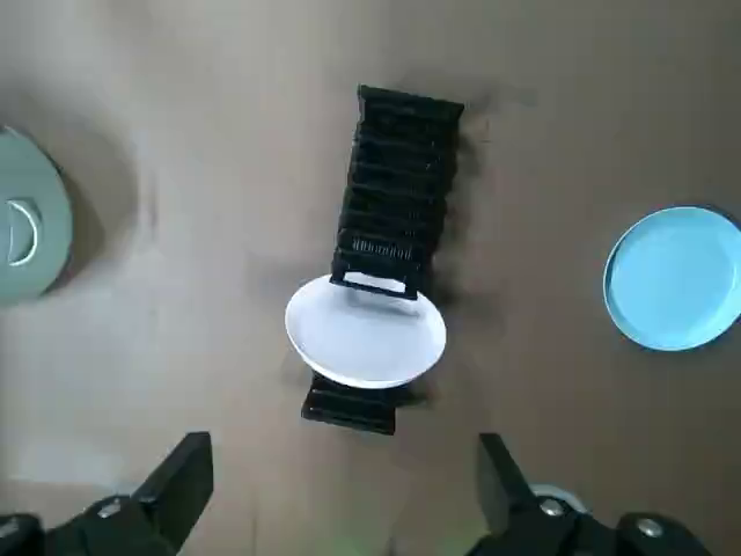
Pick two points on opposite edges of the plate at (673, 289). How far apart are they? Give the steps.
Physical span ≈ 18.5 cm
Opposite edges: (672, 207), (672, 350)
Span in pixels = 350 - 207 = 143 px
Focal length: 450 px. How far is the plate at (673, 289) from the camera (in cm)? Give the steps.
Distance = focal length · physical span / span in pixels = 450 · 18.5 / 143 = 58.2 cm
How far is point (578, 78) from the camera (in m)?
0.55
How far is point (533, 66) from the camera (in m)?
0.55
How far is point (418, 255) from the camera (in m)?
0.55
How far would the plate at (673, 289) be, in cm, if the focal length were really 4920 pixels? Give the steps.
Distance = focal length · physical span / span in pixels = 4920 · 18.5 / 143 = 636.5 cm
